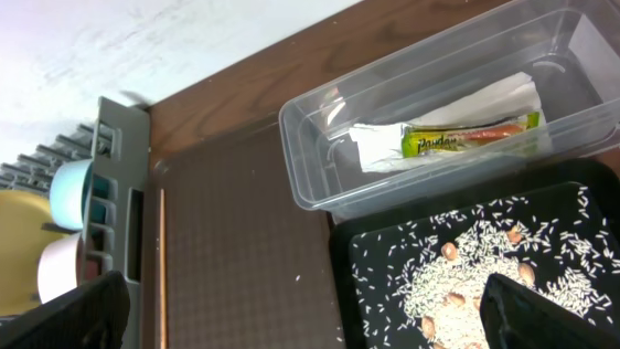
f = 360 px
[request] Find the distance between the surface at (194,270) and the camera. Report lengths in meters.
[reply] Close to 0.501m.
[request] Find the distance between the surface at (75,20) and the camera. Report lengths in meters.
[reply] Close to 0.487m.
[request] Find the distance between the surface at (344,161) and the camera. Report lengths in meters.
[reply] Close to 0.456m.
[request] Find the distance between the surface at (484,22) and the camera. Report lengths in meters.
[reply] Close to 0.366m.
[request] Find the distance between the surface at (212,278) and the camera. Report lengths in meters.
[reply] Close to 0.485m.
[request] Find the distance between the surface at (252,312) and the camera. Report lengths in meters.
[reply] Close to 0.445m.
